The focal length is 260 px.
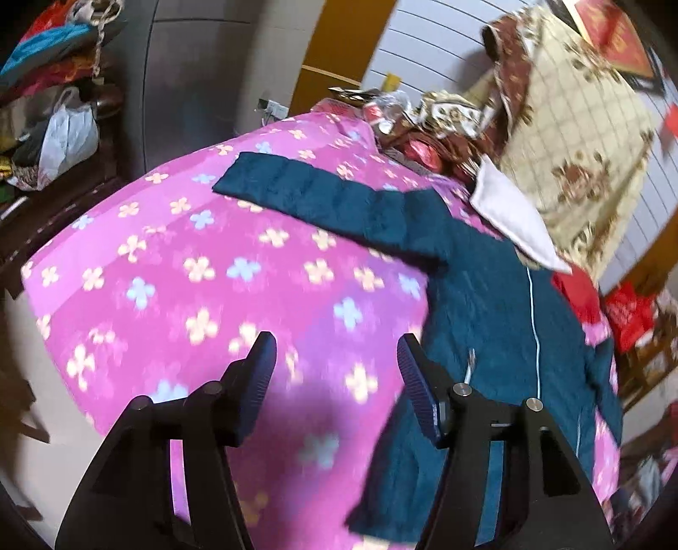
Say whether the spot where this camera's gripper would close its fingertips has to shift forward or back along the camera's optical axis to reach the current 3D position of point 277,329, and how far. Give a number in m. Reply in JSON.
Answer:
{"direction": "forward", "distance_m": 0.149}

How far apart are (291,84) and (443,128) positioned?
2.809 ft

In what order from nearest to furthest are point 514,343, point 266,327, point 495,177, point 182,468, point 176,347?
point 182,468, point 176,347, point 266,327, point 514,343, point 495,177

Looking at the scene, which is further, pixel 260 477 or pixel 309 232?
pixel 309 232

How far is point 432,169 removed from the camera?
78.6 centimetres

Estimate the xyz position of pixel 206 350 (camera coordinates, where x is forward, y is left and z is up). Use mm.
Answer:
(236, 132, -75)

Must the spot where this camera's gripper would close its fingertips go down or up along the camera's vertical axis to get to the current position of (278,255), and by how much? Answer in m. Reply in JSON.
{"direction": "up", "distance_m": 0.064}

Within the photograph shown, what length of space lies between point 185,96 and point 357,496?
1.300m

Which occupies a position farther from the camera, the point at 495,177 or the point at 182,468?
the point at 495,177

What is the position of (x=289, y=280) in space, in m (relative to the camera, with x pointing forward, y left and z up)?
(0.326, 0.058, -0.005)

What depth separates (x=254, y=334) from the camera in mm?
267

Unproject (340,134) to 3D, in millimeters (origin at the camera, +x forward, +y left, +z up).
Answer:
(716, -15, 437)

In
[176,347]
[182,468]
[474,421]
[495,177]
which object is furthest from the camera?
[495,177]

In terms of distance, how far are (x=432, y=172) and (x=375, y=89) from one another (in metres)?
0.412

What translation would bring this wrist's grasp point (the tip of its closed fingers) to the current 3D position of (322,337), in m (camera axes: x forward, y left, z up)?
(0.160, 0.014, -0.035)

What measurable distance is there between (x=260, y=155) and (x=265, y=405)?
0.435m

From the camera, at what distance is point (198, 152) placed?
0.434 meters

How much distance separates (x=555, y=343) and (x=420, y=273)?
363 millimetres

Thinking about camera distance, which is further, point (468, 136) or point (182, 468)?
point (468, 136)

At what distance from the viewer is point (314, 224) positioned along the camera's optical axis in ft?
1.317

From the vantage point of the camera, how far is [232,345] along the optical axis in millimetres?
250

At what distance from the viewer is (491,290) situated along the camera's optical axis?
41.6 centimetres

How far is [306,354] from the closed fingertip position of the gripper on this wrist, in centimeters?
15.3

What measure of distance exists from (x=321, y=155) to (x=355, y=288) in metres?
0.360

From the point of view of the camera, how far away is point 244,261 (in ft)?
1.058

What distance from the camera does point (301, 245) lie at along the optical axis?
37.3cm

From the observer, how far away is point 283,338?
0.275 meters
